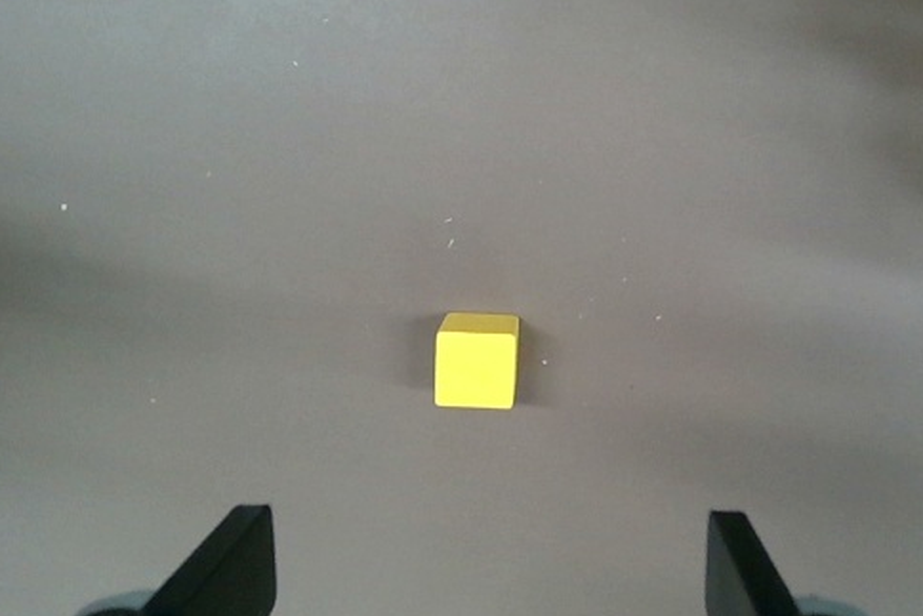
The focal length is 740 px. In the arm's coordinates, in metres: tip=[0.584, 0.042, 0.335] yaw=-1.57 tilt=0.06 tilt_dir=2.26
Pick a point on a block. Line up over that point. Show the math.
Block: pixel (475, 344)
Spot straight below the gripper: (547, 272)
Gap right in the picture: about -0.043 m
Gap up in the picture: about -0.037 m
Picture right, in the arm's axes = (cos(yaw), sin(yaw)) = (cos(-1.57), sin(-1.57)) = (0.001, -1.000)
Picture up, in the arm's axes = (-sin(yaw), cos(yaw)) = (1.000, 0.001)
Move = gap right * picture right + gap up * picture up = -0.043 * (0.001, -1.000) + (-0.037) * (1.000, 0.001) = (-0.037, 0.043) m
Target = tip + move = (0.584, 0.042) + (-0.037, 0.043) = (0.547, 0.085) m
Distance to move = sqrt((-0.037)^2 + 0.043^2) = 0.057 m
Lined up already (within 0.02 m)? 0.057 >= 0.02, so no
